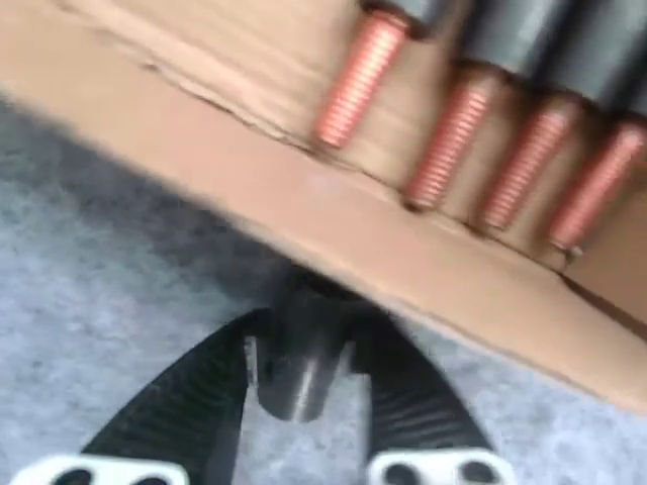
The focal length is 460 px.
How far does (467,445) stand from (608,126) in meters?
0.068

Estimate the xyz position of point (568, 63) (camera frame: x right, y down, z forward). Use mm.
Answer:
(45, -31, 83)

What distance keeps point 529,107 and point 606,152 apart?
0.67 inches

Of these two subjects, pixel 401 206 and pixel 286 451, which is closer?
pixel 401 206

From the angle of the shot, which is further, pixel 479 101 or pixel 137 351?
pixel 137 351

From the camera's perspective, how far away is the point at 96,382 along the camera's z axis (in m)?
0.116

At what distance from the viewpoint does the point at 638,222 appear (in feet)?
0.299

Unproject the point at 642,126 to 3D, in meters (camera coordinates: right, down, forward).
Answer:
(0.062, -0.021, 0.088)

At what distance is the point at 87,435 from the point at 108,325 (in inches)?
1.33

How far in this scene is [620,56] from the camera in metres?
0.081

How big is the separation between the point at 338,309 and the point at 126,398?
6.1 centimetres

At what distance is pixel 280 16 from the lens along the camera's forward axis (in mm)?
89

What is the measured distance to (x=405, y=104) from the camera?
0.094m

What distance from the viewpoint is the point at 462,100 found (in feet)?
0.291

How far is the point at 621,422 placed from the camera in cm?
11.7

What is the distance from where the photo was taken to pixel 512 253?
101 millimetres
